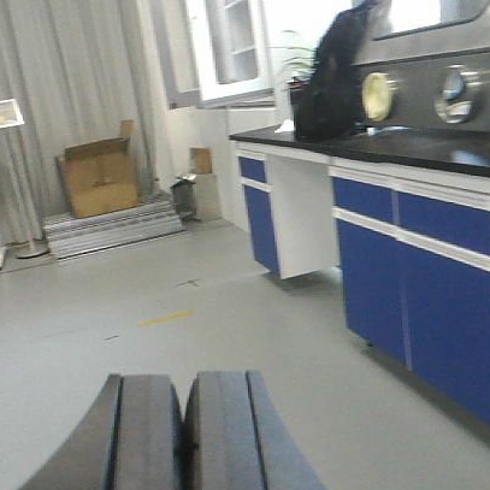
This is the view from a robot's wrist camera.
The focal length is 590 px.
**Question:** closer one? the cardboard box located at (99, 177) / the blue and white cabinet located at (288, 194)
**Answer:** blue and white cabinet

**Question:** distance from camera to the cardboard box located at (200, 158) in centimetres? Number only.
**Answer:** 460.0

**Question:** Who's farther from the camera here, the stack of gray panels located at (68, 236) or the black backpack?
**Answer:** stack of gray panels

